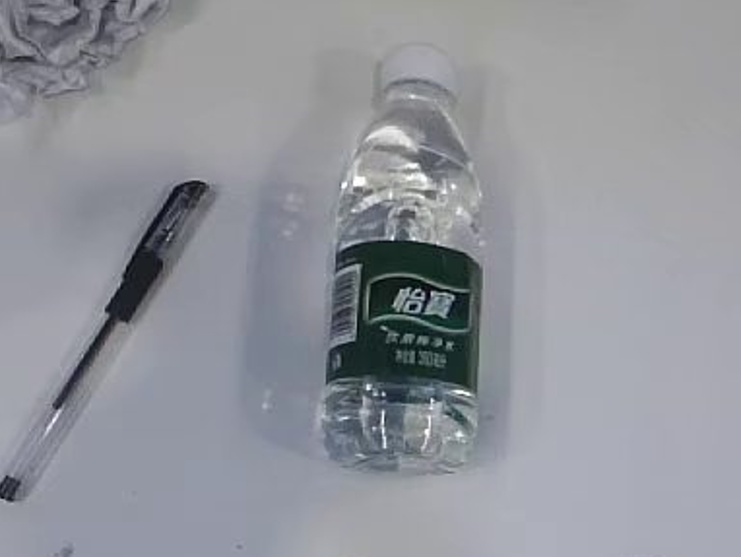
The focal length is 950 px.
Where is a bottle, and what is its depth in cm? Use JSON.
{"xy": [398, 410], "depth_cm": 35.2}
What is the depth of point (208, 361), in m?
0.40
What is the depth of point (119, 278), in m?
0.40
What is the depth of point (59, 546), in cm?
37.5
